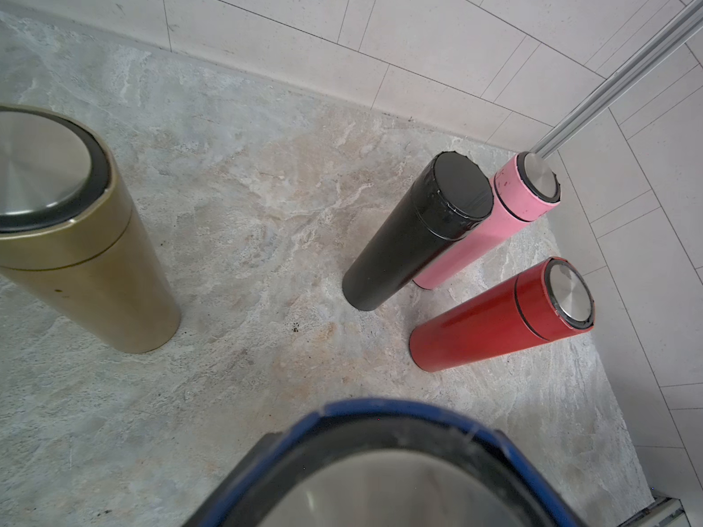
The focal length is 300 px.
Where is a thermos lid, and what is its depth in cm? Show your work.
Position in the image: (37, 163)
Endpoints: (38, 111), (38, 228)
Apparent size = 228 - 111 = 117 px
Real size ≈ 5.1 cm
Depth = focal length * real size / apparent size = 300 * 5.1 / 117 = 13.1 cm
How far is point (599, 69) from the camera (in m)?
0.59
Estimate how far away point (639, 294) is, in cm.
57.9
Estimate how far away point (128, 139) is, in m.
0.36
